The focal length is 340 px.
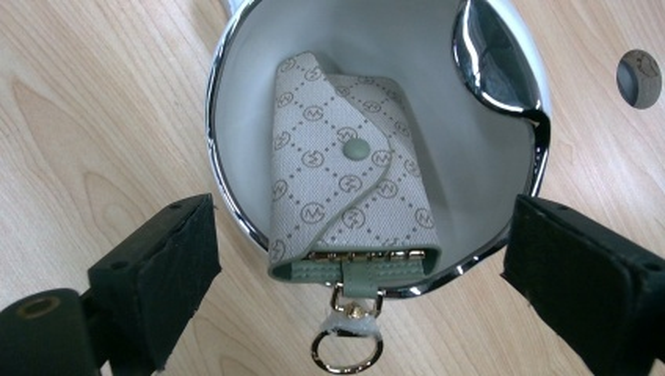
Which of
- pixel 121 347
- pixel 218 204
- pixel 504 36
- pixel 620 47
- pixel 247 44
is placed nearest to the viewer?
pixel 121 347

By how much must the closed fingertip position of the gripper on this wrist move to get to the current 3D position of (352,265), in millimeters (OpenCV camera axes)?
(-1, 23, 16)

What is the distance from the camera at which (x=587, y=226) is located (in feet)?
0.237

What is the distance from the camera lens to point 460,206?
6.19 inches

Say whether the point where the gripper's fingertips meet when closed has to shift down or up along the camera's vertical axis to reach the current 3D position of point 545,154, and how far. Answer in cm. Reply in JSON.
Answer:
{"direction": "up", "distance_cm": 1.8}

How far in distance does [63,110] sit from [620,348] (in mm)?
236

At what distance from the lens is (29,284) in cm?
17.2

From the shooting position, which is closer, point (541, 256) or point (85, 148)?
point (541, 256)

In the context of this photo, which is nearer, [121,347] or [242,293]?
[121,347]

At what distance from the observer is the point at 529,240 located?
0.085 meters

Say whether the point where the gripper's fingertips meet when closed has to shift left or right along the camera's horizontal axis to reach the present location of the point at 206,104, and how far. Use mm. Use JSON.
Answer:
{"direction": "left", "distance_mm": 55}

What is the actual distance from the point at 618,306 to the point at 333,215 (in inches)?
3.03

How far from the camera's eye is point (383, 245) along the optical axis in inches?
4.70

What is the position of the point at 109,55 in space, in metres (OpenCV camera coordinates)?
(-0.121, -0.072, 0.184)

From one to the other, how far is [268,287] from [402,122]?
0.121 metres

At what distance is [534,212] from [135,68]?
202mm

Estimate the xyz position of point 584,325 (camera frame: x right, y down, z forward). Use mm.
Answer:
(52, 28, 69)

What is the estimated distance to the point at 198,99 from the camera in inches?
7.67

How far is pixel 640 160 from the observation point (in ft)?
0.910

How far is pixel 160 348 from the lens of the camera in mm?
66

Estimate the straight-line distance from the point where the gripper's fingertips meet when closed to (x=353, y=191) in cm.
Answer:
1.2

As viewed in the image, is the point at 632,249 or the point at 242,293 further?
the point at 242,293

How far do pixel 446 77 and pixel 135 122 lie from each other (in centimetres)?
16.4

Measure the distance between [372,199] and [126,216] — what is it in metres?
0.139

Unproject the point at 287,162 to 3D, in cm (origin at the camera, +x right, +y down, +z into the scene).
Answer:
(-1.7, -1.0, 13.2)

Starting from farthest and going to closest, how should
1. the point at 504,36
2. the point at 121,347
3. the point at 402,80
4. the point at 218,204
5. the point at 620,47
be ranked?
the point at 620,47 > the point at 218,204 > the point at 402,80 > the point at 504,36 > the point at 121,347

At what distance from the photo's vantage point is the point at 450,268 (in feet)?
0.432
